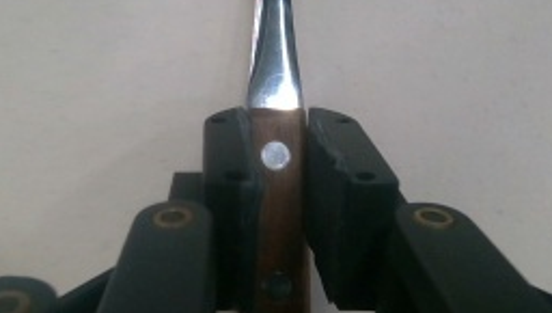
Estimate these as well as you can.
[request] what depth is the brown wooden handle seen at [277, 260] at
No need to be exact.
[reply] Around 10 centimeters
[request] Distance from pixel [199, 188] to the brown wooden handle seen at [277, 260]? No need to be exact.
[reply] Around 2 centimeters
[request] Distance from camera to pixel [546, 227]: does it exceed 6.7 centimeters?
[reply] Yes
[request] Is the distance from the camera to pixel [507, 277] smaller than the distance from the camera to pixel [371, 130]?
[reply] Yes
